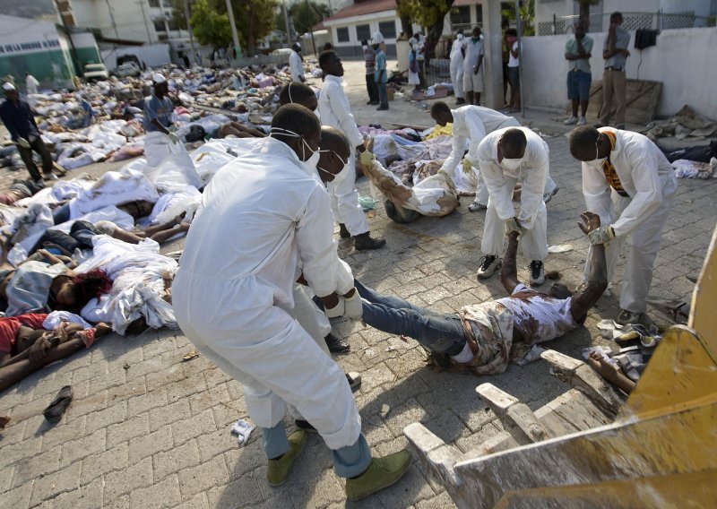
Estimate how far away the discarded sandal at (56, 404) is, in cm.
333.8
